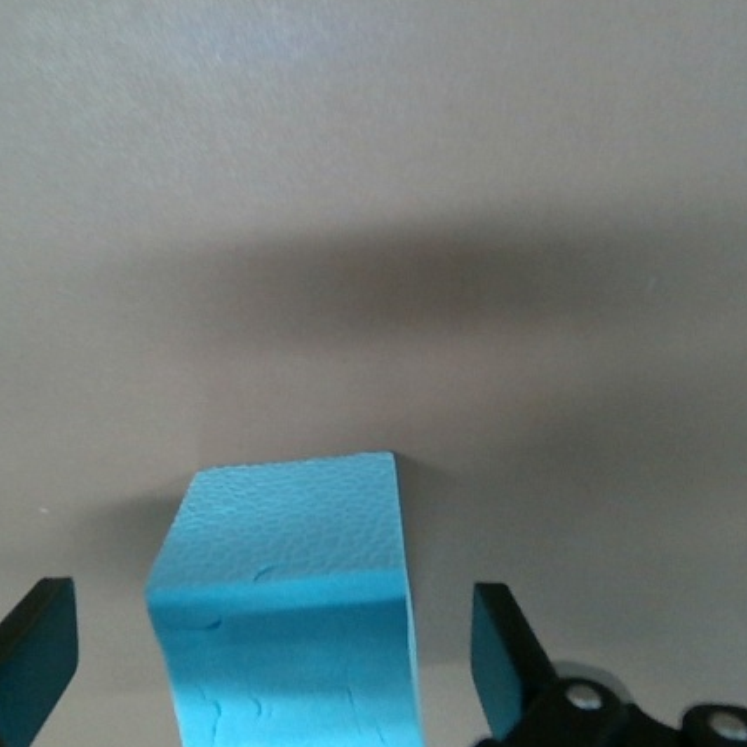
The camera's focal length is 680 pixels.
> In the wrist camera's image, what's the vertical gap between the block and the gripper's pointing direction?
0.012 metres up.
